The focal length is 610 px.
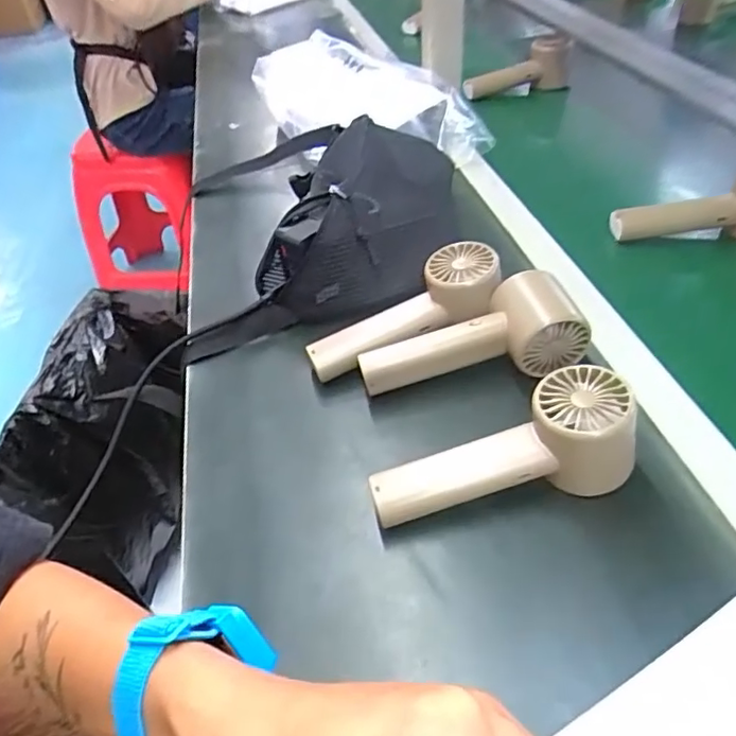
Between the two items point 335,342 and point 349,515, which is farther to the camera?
point 335,342

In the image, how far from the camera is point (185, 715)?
188mm

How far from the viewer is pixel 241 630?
0.235 m

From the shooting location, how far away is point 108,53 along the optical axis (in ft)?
4.347

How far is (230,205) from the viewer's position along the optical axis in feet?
2.332

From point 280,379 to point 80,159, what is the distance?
1279mm

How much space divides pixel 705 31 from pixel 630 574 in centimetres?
110.2

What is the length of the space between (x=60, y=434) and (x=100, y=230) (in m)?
1.092

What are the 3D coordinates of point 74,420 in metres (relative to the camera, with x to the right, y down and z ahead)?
(-0.339, 0.061, 0.707)

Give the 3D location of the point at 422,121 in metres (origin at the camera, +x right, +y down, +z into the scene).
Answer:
(0.062, -0.279, 0.693)

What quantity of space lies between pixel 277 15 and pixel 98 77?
1.390 feet

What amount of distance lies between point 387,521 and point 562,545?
0.102 m

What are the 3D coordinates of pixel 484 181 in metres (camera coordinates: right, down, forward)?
(0.127, -0.203, 0.666)

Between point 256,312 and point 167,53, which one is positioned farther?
point 167,53

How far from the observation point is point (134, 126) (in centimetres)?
142.7

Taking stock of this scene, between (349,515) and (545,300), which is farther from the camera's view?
(545,300)

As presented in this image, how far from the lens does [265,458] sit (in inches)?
16.43

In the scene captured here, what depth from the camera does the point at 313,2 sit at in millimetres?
1312

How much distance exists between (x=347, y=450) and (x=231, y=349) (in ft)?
0.512

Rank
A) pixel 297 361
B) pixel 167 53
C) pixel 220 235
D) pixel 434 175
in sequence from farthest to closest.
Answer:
pixel 167 53 → pixel 220 235 → pixel 434 175 → pixel 297 361

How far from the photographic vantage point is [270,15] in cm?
130.2

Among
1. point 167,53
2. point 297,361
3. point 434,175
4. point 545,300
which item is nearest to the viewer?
point 545,300

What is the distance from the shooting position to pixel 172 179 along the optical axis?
1.470 m
